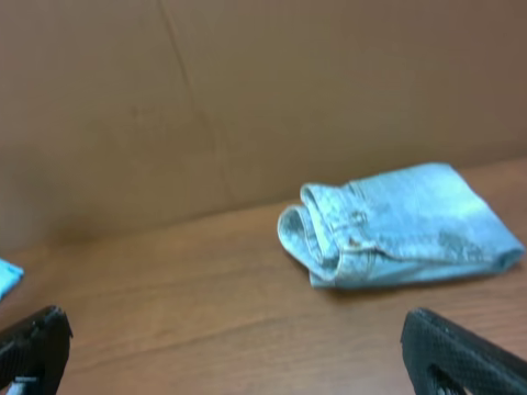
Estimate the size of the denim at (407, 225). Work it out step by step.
Physical size ≈ 30.1 cm
Edges: (280, 240), (494, 215)
Size in pixels = √((494 − 280)² + (240 − 215)²) = 215 px
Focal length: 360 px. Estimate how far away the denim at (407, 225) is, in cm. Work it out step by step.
Distance = focal length × physical size / size in pixels = 360 × 30.1 / 215 = 50.4 cm
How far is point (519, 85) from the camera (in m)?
0.553
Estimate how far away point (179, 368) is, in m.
0.477
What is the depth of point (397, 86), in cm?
55.8
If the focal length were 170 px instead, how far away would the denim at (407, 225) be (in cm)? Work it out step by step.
Distance = focal length × physical size / size in pixels = 170 × 30.1 / 215 = 23.8 cm
